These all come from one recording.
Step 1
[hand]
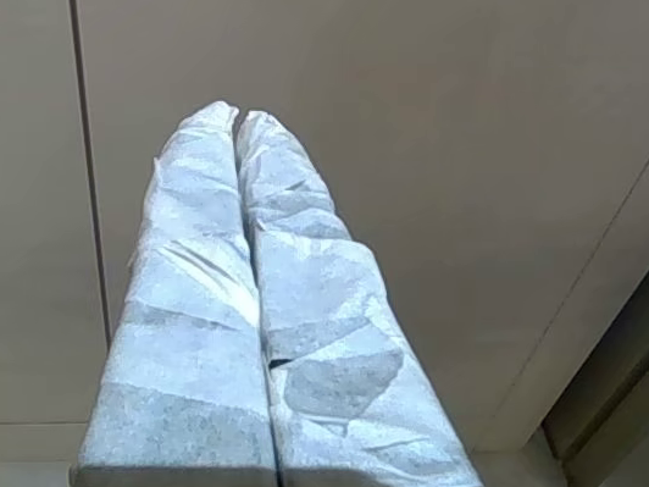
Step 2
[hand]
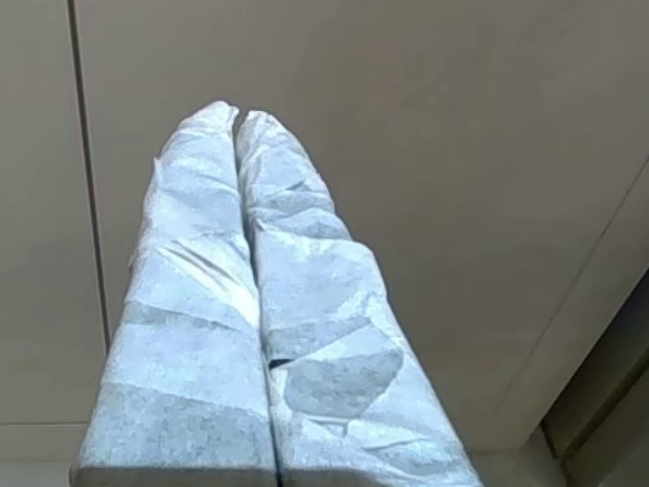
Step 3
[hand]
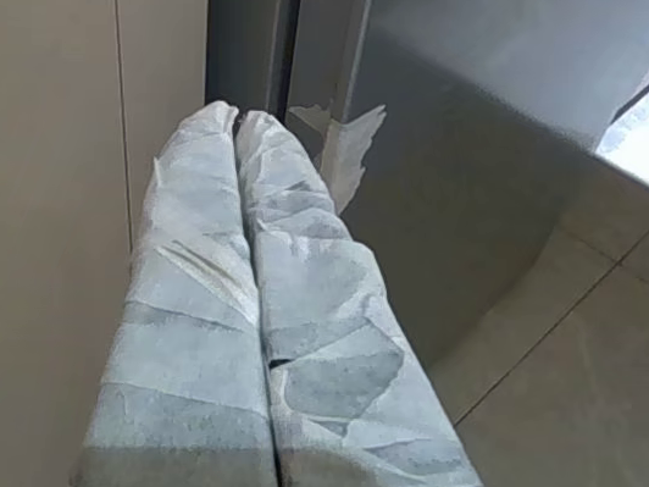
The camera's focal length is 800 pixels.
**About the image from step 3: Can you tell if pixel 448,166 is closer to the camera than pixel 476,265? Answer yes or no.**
yes

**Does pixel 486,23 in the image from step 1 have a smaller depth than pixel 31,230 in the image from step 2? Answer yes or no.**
yes

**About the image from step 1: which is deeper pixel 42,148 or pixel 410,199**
pixel 410,199

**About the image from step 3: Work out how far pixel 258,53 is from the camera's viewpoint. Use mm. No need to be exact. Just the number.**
491

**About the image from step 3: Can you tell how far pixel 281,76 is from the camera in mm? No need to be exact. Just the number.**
506

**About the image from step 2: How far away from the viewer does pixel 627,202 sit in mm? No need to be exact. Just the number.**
764

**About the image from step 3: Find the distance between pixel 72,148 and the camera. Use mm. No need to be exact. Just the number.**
435

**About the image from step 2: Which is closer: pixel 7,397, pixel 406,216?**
pixel 406,216

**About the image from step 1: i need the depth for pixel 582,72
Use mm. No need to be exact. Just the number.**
630

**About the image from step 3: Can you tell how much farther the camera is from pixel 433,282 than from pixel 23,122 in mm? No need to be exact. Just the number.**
462

